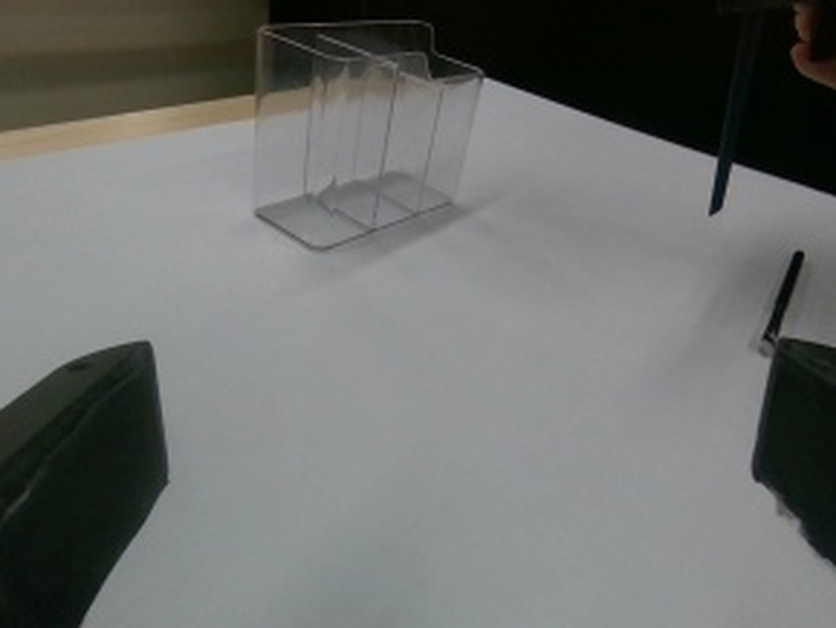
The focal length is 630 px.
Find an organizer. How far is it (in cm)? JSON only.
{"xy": [363, 99], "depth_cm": 30.5}
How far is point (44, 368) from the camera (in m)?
0.236
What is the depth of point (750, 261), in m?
0.418
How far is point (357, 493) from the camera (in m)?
0.212
